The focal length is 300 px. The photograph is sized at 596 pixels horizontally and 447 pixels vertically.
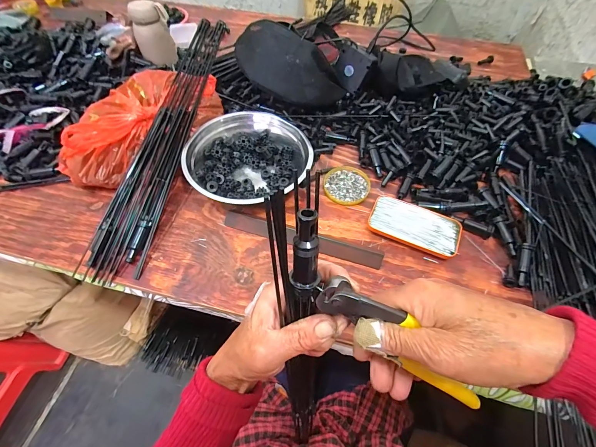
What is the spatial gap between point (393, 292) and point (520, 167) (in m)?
0.518

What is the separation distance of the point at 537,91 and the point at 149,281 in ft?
2.884

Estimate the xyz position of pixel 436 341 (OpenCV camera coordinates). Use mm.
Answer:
(89, 76, 192)

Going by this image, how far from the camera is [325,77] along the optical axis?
24.03 inches

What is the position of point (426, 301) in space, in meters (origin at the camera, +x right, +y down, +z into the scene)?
(0.088, 0.053, 0.204)

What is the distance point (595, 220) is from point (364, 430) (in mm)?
495

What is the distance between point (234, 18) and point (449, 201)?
0.930m

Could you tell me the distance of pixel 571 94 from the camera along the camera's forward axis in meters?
0.684

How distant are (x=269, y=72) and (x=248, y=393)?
1.858ft

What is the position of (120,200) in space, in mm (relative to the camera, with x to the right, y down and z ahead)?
(-290, -37, 489)

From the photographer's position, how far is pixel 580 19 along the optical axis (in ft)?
3.288

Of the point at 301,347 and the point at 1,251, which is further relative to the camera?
the point at 1,251

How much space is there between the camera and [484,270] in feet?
1.555

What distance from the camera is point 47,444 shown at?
3.173ft

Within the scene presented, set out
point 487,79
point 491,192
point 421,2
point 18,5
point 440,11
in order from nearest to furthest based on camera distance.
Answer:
point 491,192 → point 487,79 → point 18,5 → point 440,11 → point 421,2

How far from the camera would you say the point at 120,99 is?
54.4cm

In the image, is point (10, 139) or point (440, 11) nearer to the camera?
point (10, 139)

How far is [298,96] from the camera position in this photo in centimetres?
61.9

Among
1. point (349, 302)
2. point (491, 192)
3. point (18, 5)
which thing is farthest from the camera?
point (18, 5)

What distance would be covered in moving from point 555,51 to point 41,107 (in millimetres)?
1602

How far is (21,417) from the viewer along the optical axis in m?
1.022

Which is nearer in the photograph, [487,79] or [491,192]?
[491,192]

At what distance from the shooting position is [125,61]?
2.355 feet
